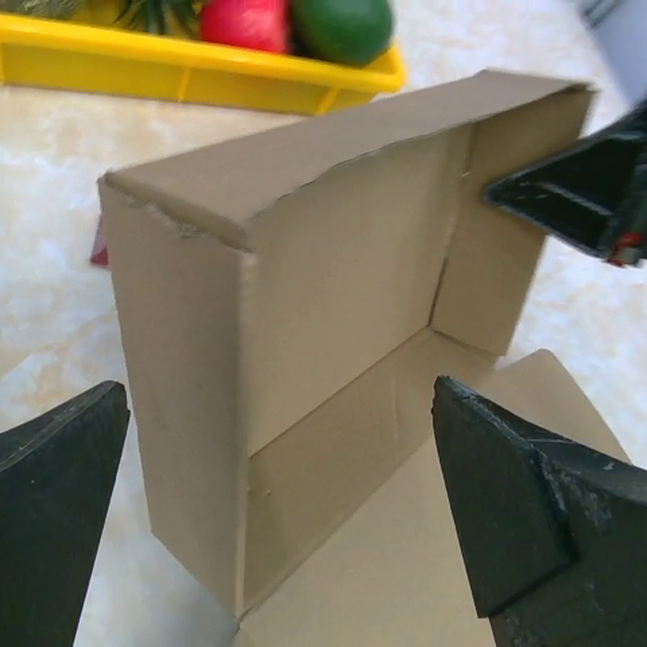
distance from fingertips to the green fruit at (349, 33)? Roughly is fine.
13 in

